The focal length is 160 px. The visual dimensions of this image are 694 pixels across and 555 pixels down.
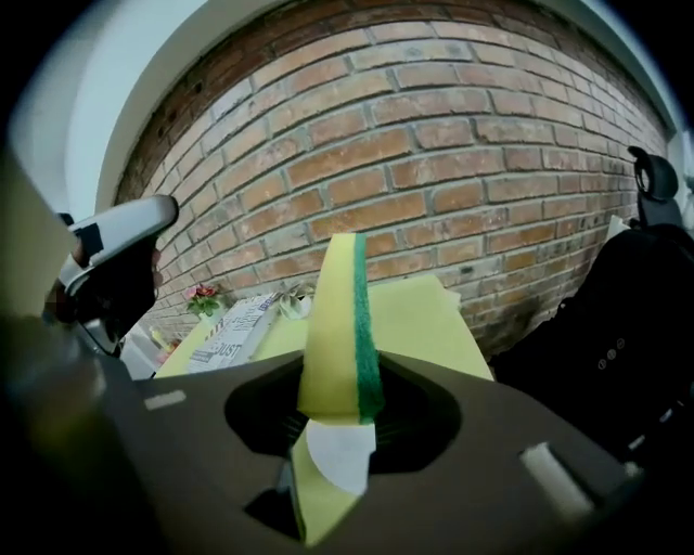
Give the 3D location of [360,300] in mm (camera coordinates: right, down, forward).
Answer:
(8, 17, 101)

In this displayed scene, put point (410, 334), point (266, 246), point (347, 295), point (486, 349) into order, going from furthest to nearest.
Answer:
point (486, 349) → point (266, 246) → point (410, 334) → point (347, 295)

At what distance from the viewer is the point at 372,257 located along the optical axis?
0.344 metres

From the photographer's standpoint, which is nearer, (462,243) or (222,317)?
(462,243)

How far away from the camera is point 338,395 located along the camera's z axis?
0.229 ft

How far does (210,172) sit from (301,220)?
264mm

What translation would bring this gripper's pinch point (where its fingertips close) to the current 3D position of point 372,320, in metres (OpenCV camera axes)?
(0.052, 0.032, 0.180)

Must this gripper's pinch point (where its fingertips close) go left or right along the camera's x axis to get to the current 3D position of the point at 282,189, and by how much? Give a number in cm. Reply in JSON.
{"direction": "left", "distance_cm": 12.3}

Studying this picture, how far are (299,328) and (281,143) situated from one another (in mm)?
369

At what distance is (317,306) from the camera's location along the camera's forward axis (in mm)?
101

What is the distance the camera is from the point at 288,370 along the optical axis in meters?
0.070

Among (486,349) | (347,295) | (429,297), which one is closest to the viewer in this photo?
(347,295)

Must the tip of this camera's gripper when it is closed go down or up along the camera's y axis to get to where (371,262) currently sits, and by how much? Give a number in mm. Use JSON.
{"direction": "up", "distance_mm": 75}

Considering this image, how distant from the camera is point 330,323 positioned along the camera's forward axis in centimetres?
9.4

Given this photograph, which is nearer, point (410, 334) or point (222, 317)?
point (410, 334)

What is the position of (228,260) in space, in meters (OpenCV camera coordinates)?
(-0.332, -0.034, 0.396)

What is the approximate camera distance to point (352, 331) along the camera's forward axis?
0.090 metres

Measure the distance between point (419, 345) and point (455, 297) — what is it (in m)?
0.209

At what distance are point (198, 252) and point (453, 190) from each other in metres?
0.672

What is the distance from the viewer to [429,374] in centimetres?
6.1

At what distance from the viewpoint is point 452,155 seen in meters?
0.226

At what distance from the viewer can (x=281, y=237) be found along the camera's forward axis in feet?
1.135

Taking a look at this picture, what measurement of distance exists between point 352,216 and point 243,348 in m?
0.335

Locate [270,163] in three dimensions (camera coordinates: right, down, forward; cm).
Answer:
(-15.2, -21.6, 27.0)

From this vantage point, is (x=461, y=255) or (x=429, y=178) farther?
(x=461, y=255)

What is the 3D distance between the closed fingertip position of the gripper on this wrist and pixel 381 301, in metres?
0.226

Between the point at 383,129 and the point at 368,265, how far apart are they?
0.862 ft
